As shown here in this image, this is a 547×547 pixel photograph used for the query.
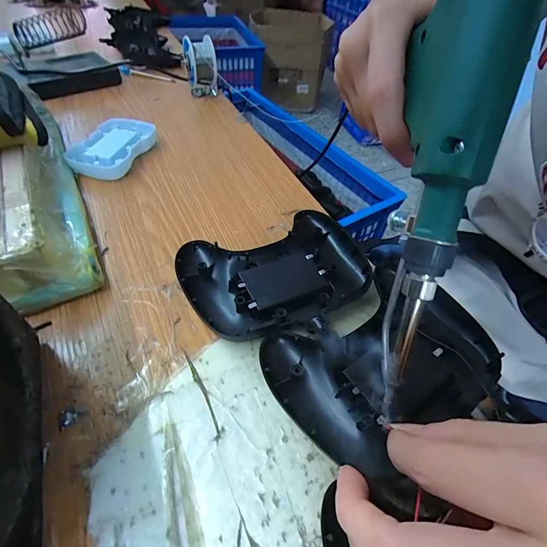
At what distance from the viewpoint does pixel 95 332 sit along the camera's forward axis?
199 mm

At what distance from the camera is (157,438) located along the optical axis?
0.16m

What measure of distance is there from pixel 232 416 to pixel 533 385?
195mm

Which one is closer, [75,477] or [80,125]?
[75,477]

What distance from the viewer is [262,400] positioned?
0.18 meters

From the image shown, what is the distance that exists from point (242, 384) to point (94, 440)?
0.250 ft

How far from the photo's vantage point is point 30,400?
0.17 metres

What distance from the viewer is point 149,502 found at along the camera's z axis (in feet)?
0.47

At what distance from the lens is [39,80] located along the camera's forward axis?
0.39 meters

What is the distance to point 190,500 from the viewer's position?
0.475 ft

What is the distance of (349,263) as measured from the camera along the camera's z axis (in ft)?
0.77

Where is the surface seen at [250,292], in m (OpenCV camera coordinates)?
(-0.014, 0.012, 0.206)

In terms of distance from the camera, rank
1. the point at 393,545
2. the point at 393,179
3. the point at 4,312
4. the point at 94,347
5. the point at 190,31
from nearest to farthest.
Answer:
1. the point at 393,545
2. the point at 4,312
3. the point at 94,347
4. the point at 393,179
5. the point at 190,31

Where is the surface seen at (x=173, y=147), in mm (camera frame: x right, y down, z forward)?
(-104, -131, 339)

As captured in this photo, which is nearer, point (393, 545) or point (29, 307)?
point (393, 545)

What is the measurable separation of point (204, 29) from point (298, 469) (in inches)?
102.88

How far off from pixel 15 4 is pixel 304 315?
966 mm

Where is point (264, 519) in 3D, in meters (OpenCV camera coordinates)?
(-0.004, 0.107, 0.142)

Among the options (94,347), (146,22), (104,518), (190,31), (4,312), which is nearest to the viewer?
(104,518)

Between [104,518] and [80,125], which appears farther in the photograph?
[80,125]

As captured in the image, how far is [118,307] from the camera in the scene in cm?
21.1

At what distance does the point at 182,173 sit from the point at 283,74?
2.08m
